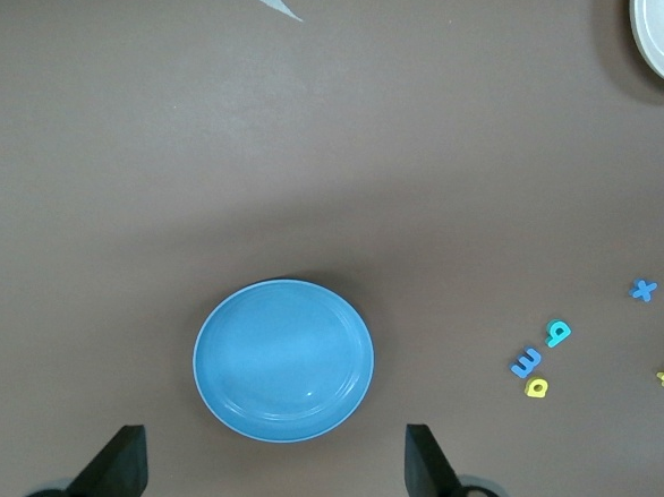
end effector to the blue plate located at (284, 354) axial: 33.1 centimetres
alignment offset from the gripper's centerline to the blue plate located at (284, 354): left: 1.3 centimetres / down: 6.5 centimetres
